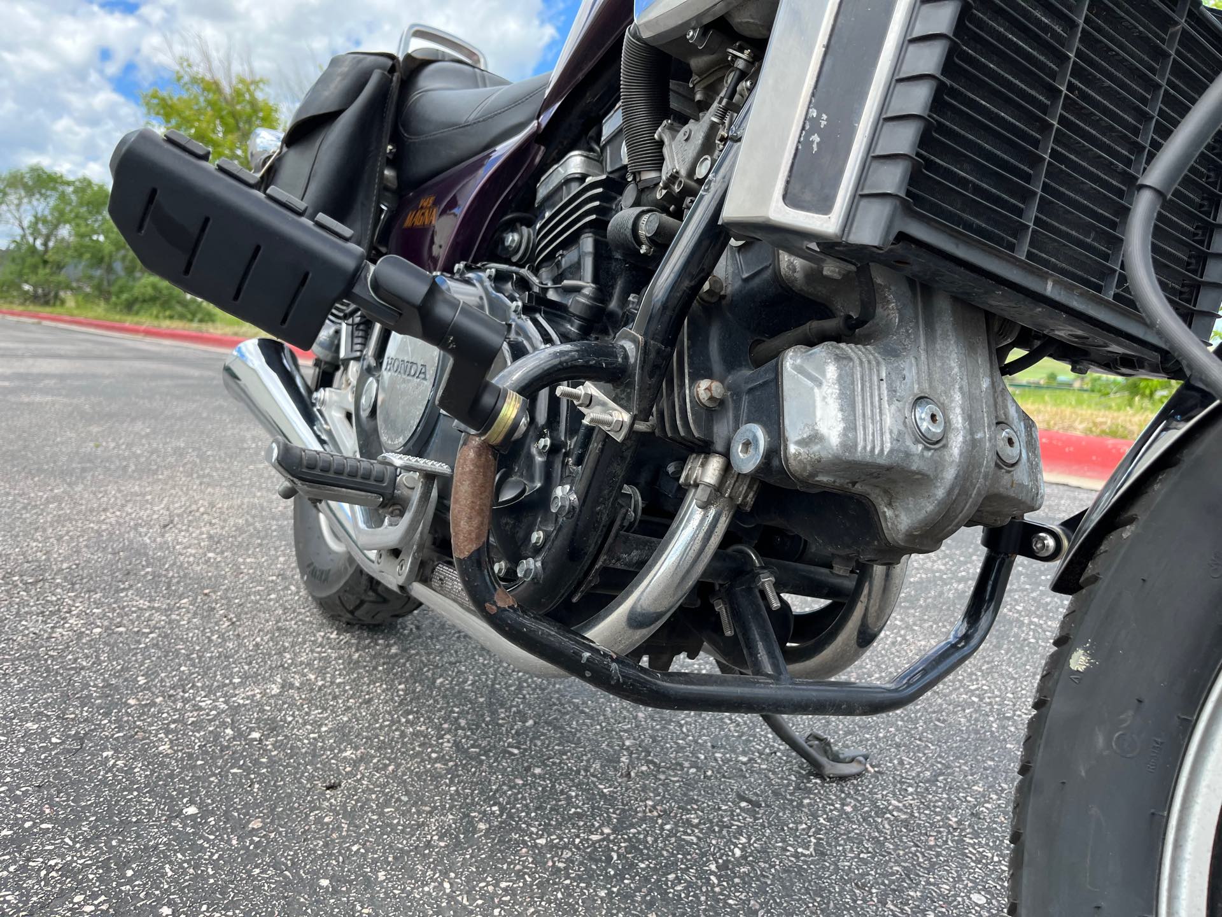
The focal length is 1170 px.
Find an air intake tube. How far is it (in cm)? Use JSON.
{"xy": [644, 104], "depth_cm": 105.9}
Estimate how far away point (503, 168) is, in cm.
130.2
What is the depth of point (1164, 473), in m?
0.772
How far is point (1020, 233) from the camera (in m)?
0.807
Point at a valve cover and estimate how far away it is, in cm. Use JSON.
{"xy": [912, 422], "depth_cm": 83.6}
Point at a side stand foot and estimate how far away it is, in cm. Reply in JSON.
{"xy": [819, 751], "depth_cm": 134.0}
